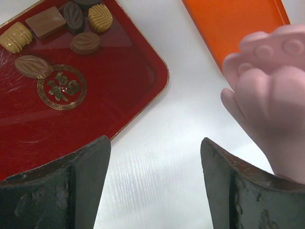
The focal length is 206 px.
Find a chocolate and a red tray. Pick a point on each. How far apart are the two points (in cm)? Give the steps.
Chocolate: at (85, 42), depth ≈ 24.9 cm
Red tray: at (118, 95), depth ≈ 27.7 cm
Gap in the image plane ≈ 7.2 cm
Depth gap = 27.7 - 24.9 = 2.8 cm
Straight-line distance = √(gap in the image plane² + depth gap²) = √(7.2² + 2.8²) = 7.7 cm
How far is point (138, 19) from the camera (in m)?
0.288
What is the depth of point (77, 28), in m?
0.248
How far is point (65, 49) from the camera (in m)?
0.251
